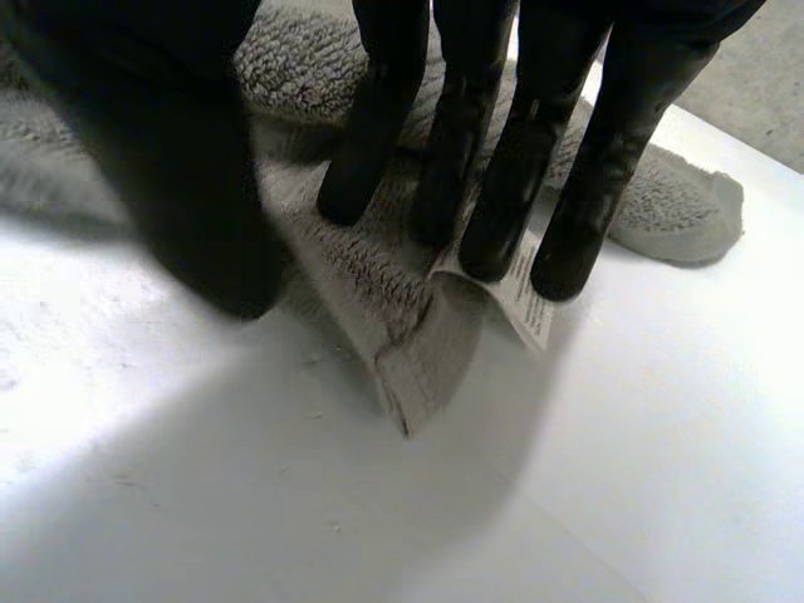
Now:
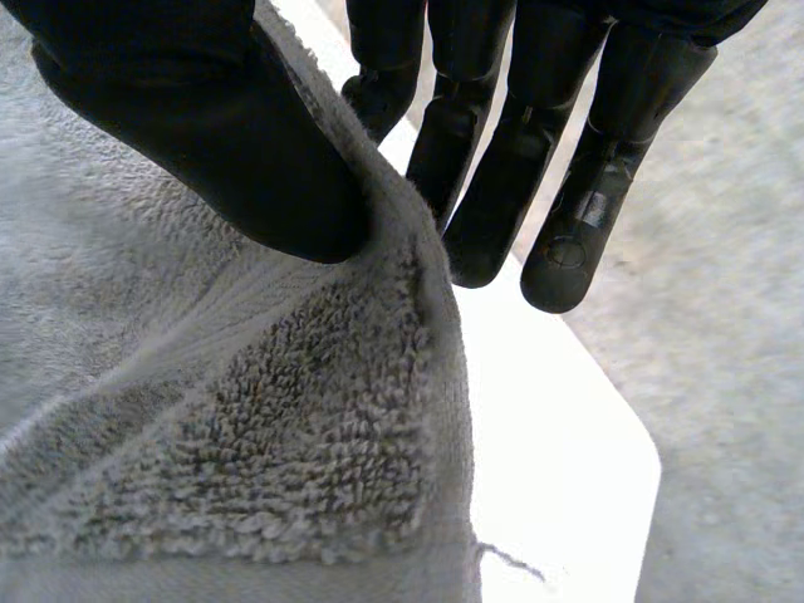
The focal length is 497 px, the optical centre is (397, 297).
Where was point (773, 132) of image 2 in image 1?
out of view
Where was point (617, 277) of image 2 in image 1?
out of view
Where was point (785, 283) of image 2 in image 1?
out of view
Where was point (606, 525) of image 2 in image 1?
out of view
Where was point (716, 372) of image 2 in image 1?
out of view
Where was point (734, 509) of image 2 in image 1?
out of view
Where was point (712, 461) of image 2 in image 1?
out of view
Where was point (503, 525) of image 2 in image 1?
out of view
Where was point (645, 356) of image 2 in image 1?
out of view
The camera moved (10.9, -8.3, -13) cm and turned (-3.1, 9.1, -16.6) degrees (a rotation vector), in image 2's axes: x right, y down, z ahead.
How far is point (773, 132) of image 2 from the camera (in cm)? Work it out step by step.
Match in image 1: out of view, so can't triangulate
Depth ≈ 49.0 cm
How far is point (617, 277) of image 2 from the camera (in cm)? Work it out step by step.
Match in image 1: out of view, so can't triangulate
Depth ≈ 61.6 cm
